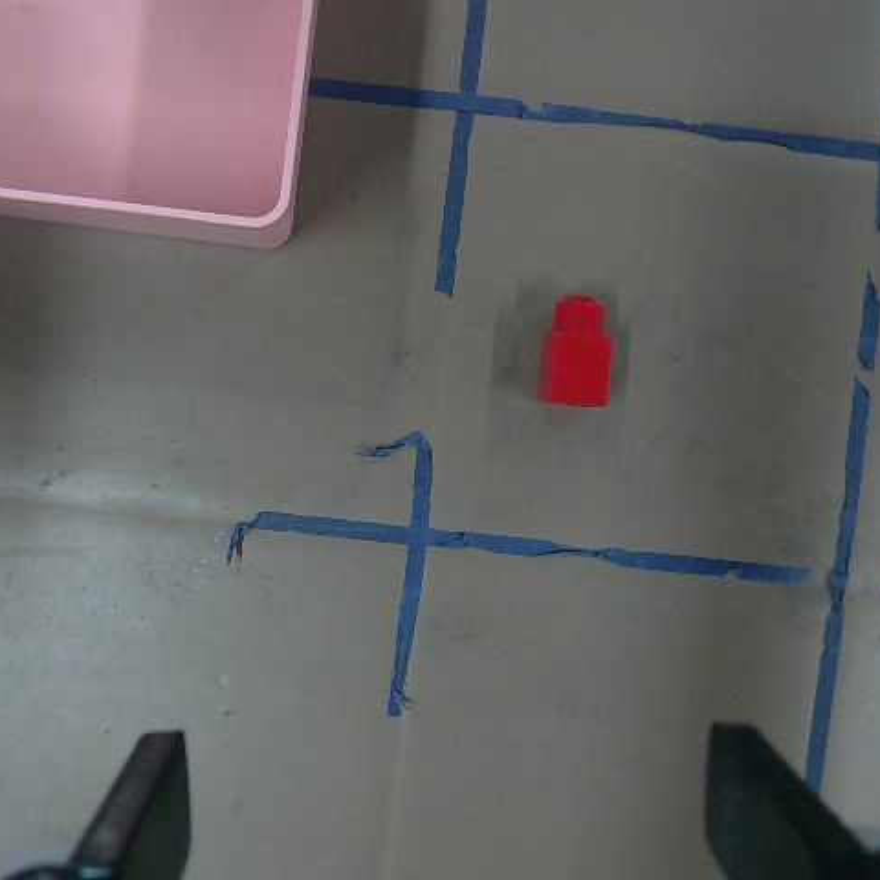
### what move, relative to the hand itself, reaches the red block
(in metres)
0.090 to the right, 0.073 up, 0.290 forward

